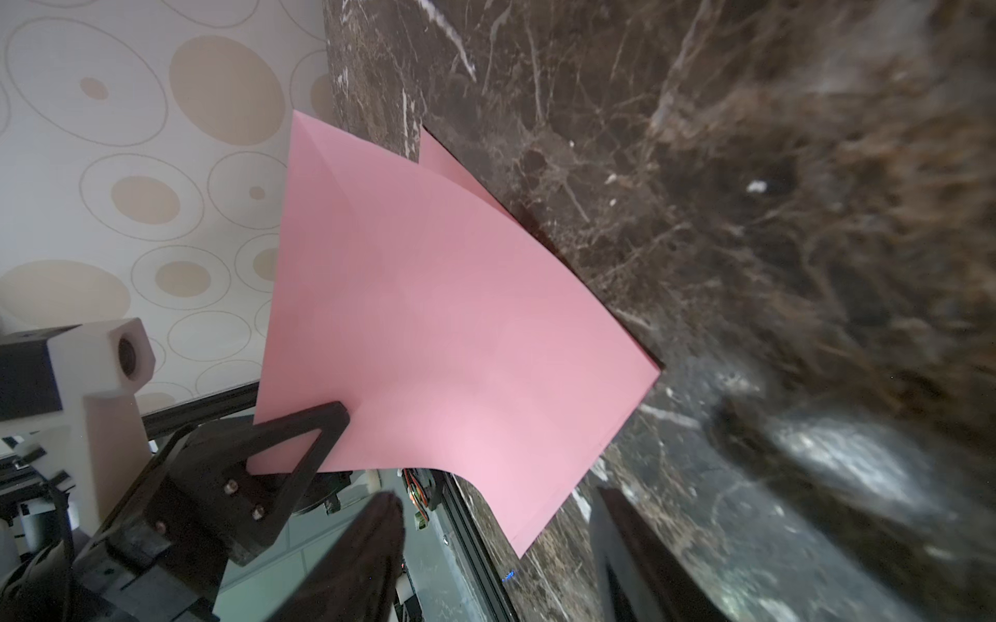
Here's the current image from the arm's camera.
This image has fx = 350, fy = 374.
the held pink sheet seen at 430,323 lateral displacement from the gripper axis:
Left by 3.5 cm.
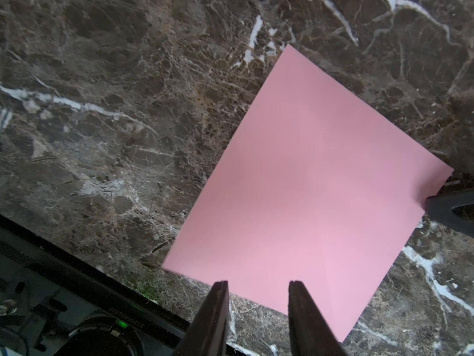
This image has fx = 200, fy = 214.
the pink paper seen at 308,185 lateral displacement from the gripper axis:
Right by 4.8 cm.
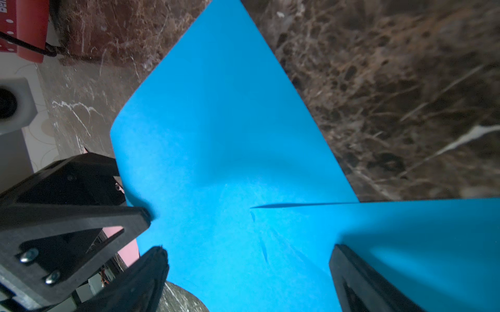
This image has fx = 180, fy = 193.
the blue sheet seen at 230,135 lateral displacement from the gripper axis:
Left by 1.3 cm.
